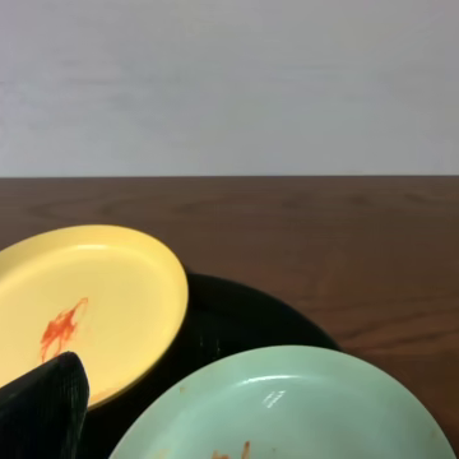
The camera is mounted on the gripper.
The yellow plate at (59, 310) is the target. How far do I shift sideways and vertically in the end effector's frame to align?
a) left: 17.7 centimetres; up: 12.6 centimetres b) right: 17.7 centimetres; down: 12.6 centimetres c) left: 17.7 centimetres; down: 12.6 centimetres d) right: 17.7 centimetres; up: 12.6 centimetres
c
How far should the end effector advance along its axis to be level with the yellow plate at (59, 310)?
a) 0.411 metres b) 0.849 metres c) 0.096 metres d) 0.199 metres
d
